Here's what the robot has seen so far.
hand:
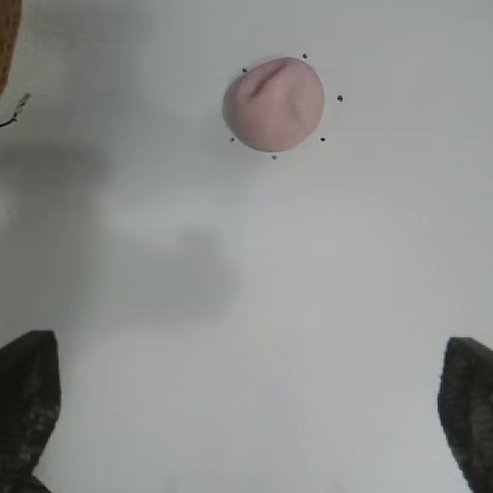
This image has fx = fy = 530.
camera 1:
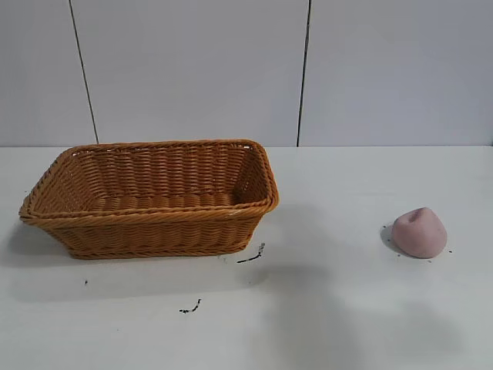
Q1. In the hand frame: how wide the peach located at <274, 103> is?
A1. around 76 mm

